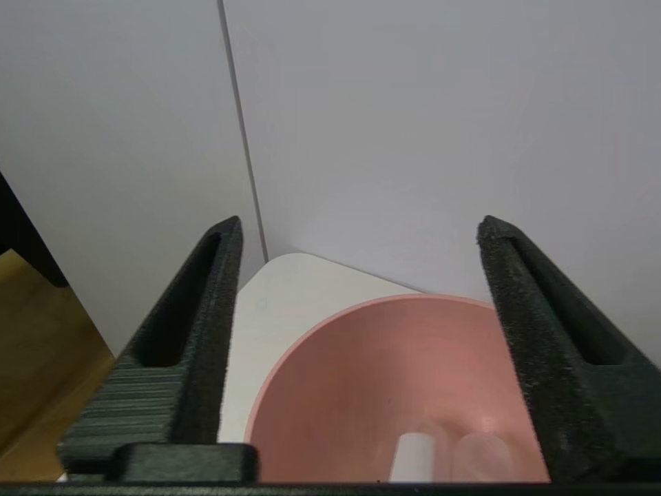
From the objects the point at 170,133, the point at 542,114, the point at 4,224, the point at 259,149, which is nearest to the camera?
the point at 542,114

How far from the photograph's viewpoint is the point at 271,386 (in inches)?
7.40

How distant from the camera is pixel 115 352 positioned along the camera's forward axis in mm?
773

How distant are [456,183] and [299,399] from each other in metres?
0.146

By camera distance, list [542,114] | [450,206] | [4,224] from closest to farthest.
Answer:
[542,114], [450,206], [4,224]

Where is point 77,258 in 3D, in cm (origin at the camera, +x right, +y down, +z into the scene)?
(-32.6, 1.4, 56.5)

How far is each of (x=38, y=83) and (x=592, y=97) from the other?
40.7cm

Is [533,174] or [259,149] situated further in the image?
[259,149]

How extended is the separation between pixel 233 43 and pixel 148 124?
0.116m

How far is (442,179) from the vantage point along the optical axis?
0.848 ft

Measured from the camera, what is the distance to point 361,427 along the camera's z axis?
9.07 inches

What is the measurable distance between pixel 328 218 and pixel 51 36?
0.811 ft

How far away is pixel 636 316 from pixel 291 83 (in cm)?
24.1

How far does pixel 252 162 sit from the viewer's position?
317 mm

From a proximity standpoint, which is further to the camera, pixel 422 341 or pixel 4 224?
pixel 4 224

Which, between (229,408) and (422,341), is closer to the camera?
(422,341)

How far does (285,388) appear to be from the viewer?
196mm

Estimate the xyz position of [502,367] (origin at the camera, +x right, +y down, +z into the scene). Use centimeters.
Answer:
(8.4, 5.9, 21.9)

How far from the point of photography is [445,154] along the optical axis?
0.247m

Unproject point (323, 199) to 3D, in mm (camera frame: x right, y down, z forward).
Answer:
(-5, -34, 311)

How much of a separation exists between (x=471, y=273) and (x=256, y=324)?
152mm

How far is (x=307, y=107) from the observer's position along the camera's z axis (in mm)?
268

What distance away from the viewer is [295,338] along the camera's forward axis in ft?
1.007
